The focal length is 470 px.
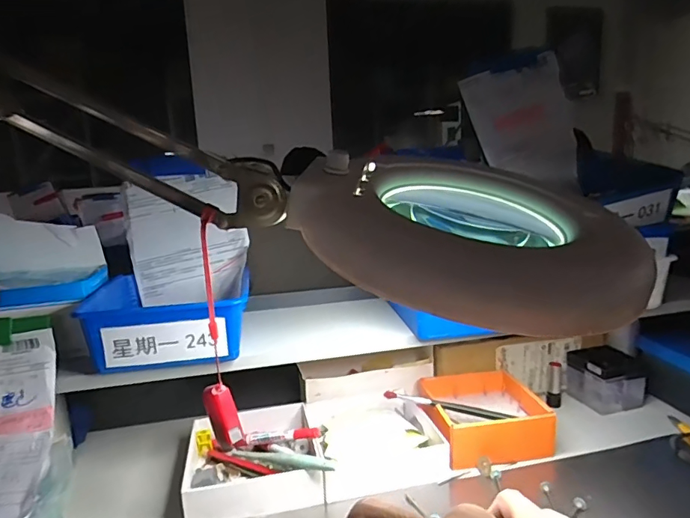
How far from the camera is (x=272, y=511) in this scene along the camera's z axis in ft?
1.48

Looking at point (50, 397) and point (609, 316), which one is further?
point (50, 397)

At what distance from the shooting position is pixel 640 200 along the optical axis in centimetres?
52.5

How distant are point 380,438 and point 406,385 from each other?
3.21 inches

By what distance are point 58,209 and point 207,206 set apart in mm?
1655

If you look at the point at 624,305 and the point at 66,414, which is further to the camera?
the point at 66,414

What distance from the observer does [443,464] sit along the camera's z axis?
0.48 meters

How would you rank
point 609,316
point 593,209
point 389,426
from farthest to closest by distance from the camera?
point 389,426, point 593,209, point 609,316

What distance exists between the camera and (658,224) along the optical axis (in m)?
0.54

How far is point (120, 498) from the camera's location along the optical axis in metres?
0.49

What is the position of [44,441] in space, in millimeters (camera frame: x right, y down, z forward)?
(-255, 155, 400)

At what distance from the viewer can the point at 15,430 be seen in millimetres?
403

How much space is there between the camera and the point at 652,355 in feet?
2.01

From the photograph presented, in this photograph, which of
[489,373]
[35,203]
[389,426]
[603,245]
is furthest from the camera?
[35,203]

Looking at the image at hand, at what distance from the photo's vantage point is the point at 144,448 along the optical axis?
57.7cm

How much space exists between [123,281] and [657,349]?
0.68m

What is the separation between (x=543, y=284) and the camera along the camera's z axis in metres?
0.25

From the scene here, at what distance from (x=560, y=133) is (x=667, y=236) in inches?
8.69

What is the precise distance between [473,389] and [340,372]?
18.1cm

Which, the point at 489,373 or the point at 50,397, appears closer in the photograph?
the point at 50,397

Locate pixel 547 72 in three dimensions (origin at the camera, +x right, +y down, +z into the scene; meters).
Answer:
(0.282, -0.259, 0.656)

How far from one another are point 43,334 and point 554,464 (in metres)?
0.53

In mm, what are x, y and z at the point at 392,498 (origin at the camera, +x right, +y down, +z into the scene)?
(47, 235, 462)
